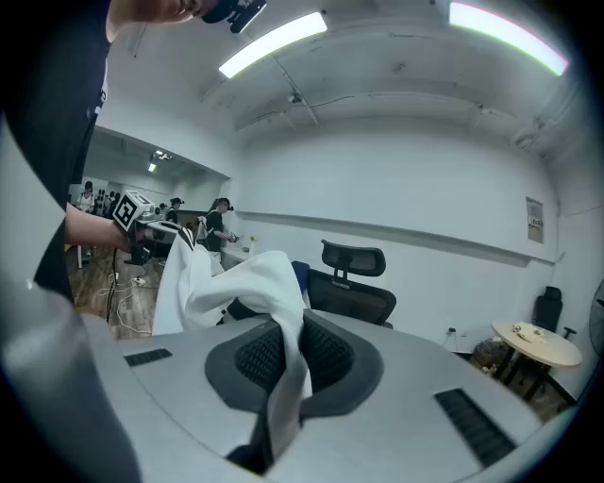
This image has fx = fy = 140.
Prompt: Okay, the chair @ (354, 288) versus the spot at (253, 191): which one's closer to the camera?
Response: the chair @ (354, 288)

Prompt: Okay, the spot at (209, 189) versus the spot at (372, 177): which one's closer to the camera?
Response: the spot at (372, 177)

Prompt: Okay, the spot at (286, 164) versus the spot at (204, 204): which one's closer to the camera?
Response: the spot at (286, 164)

